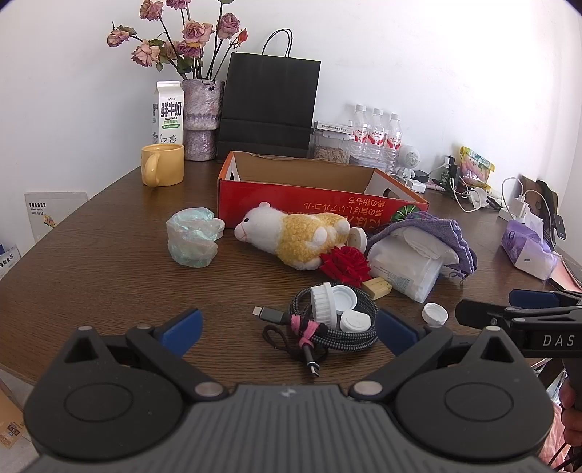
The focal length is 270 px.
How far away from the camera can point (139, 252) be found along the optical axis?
0.966ft

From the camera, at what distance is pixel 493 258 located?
423mm

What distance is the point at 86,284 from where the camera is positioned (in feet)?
0.74

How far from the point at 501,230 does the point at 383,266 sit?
577mm

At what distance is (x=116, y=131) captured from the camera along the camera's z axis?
0.74 meters

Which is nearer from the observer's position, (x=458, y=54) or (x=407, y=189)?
(x=407, y=189)

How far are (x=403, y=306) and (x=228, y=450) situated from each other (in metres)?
0.27

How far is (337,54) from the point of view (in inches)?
27.54

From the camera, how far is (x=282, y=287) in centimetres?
28.0

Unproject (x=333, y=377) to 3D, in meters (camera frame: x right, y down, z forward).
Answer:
(0.034, 0.102, 0.188)

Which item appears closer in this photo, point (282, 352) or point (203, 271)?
point (282, 352)

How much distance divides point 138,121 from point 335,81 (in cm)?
65.8

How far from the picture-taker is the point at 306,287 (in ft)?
0.93

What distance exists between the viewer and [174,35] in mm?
612

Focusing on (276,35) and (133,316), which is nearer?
(133,316)

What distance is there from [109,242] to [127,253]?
43 millimetres

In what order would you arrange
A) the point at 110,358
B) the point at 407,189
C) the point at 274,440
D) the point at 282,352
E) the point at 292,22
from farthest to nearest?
the point at 292,22, the point at 407,189, the point at 282,352, the point at 110,358, the point at 274,440

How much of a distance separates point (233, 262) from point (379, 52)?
2.746ft

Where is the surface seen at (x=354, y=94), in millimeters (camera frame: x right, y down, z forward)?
(210, -480, 766)

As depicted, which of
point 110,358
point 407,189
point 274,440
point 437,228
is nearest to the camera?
point 274,440

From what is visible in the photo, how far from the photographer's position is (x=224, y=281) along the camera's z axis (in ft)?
0.90

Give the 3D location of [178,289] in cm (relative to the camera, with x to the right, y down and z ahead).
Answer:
(-11.1, 4.6, 25.2)

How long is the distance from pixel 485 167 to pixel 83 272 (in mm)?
1266
